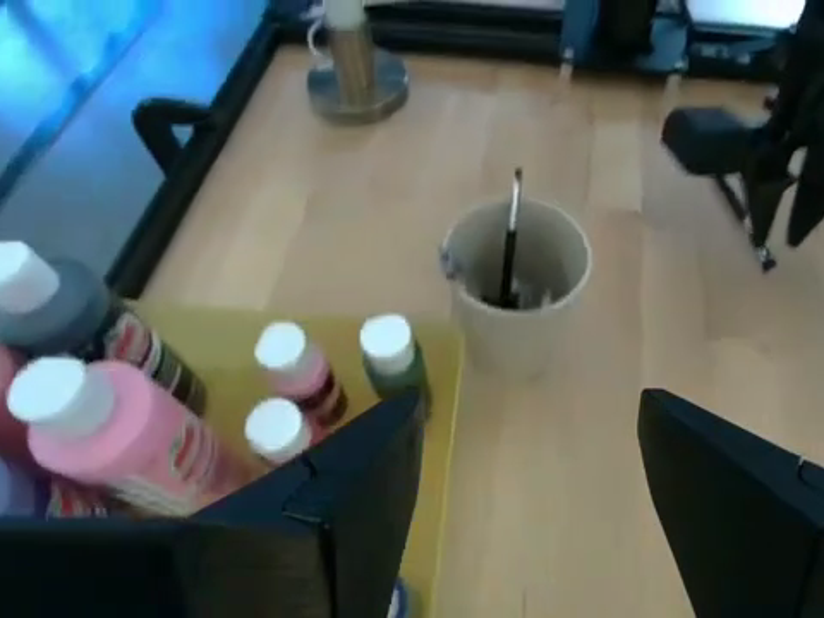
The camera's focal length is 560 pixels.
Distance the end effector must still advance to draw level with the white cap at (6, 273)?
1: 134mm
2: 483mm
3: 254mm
1
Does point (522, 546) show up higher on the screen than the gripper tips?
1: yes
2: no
2
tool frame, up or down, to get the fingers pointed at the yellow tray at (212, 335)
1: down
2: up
1
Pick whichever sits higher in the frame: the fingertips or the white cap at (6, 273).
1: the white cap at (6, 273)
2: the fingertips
1
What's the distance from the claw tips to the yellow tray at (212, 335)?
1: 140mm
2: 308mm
2
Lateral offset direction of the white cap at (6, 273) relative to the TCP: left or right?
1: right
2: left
2
